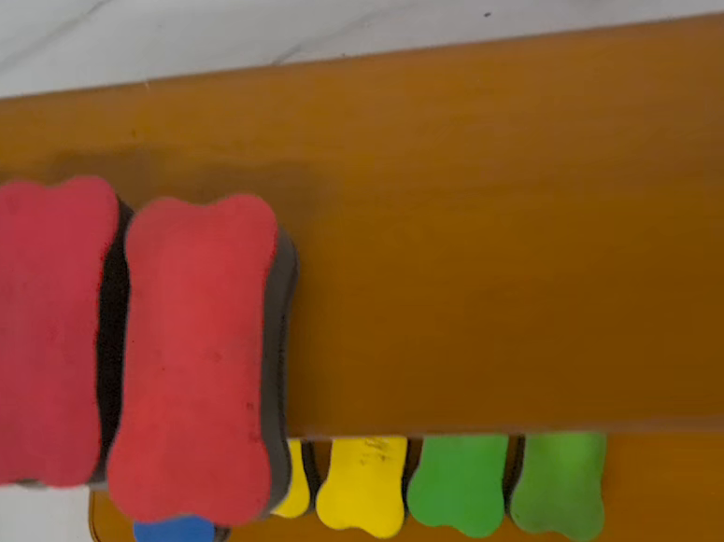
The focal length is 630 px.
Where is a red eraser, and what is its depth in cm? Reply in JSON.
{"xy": [197, 460], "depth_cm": 14.0}
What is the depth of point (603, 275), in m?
0.154
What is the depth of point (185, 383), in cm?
14.4
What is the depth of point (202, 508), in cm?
13.9
